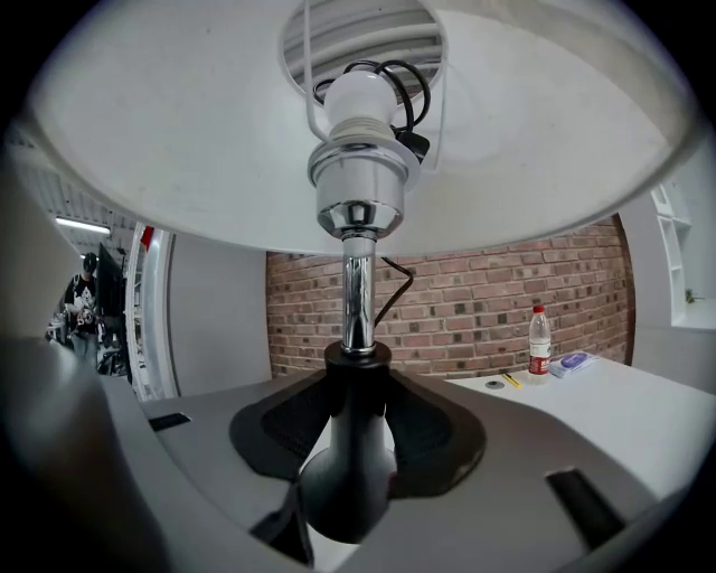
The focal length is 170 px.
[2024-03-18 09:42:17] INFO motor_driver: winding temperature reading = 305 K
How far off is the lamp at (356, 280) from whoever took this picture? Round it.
8 centimetres.
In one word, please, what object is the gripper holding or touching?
Lamp
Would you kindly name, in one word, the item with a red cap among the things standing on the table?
Bottle
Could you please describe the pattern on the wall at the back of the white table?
It has a pattern of reddish-brown bricks with pale mortar lines.
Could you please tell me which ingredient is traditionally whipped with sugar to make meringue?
Egg whites
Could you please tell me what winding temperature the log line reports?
305 K
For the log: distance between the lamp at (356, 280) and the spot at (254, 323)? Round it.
87 centimetres.
